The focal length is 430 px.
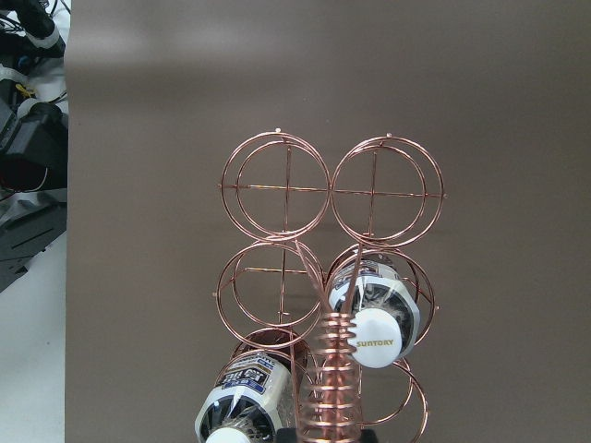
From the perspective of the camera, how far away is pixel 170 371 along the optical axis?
1.704 ft

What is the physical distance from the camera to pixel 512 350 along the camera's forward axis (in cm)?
49.6

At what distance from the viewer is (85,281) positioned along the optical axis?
522 millimetres

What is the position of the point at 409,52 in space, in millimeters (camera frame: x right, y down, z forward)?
(131, -199, 497)

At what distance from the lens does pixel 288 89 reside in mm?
506

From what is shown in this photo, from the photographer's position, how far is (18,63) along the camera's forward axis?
59.1 cm

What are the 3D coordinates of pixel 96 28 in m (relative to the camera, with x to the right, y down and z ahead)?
(-0.240, -0.236, 0.516)

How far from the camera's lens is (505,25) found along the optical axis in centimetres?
49.1

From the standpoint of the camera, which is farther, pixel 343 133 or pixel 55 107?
pixel 55 107

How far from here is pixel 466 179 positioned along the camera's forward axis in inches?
19.52

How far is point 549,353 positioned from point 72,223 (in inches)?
23.01

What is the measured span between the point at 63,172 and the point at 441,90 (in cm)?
47.5

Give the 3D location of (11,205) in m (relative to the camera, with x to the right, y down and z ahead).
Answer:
(-0.396, -0.026, 0.596)

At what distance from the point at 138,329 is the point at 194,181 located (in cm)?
19.3

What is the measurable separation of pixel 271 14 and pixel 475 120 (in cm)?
26.8

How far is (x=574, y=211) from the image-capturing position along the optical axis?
1.606ft

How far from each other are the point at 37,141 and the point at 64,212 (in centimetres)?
9.0

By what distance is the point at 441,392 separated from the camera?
1.645ft

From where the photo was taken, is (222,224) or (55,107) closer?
(222,224)

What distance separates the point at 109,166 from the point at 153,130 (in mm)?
69

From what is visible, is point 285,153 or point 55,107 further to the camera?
point 55,107
